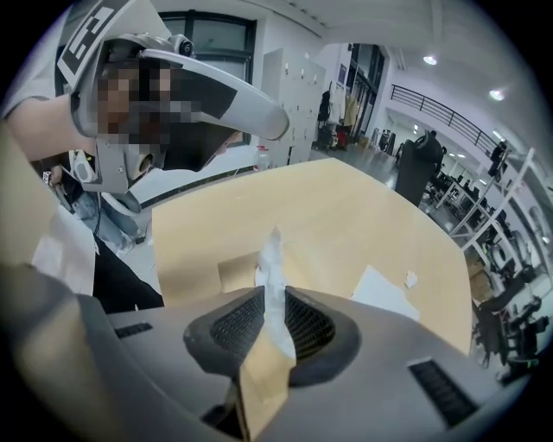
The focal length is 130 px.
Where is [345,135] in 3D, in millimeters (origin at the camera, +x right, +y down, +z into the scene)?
(1740, -2193, 2677)

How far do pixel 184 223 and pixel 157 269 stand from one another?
0.135 meters

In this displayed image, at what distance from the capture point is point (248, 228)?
314mm

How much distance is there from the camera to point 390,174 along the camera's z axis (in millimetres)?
2403

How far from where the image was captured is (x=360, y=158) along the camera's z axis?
2.772 meters

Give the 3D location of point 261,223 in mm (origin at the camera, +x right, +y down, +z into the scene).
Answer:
(-36, -1, 328)

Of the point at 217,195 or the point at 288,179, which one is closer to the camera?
the point at 217,195

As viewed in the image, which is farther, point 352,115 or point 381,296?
point 352,115

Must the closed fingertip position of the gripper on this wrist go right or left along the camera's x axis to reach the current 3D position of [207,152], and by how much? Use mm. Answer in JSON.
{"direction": "left", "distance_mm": 61}

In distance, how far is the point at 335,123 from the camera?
2.217m

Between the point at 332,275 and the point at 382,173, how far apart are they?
3264mm

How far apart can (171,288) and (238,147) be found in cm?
241.8

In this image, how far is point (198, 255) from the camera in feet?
0.827

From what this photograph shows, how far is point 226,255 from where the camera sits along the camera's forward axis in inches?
10.25

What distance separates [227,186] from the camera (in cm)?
42.3

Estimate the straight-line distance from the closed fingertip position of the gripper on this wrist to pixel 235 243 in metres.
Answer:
0.194

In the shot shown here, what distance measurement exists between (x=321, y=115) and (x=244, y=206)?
2.797 m

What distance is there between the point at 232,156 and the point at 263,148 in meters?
0.570

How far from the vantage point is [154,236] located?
0.870 feet

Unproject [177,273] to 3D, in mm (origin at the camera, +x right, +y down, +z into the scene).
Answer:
(-199, 101, 221)

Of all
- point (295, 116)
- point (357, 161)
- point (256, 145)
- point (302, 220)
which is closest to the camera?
point (302, 220)

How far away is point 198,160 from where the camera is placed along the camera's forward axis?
0.379ft

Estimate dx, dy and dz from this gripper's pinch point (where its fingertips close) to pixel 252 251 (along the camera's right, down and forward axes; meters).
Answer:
(-0.042, 0.007, 0.167)

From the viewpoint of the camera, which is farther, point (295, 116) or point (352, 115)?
point (352, 115)

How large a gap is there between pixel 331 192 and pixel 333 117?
2.723m

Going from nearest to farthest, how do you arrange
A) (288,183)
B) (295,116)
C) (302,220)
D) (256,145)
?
(302,220), (288,183), (295,116), (256,145)

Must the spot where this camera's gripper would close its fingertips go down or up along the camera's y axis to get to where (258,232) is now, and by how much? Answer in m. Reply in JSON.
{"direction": "up", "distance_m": 0.031}
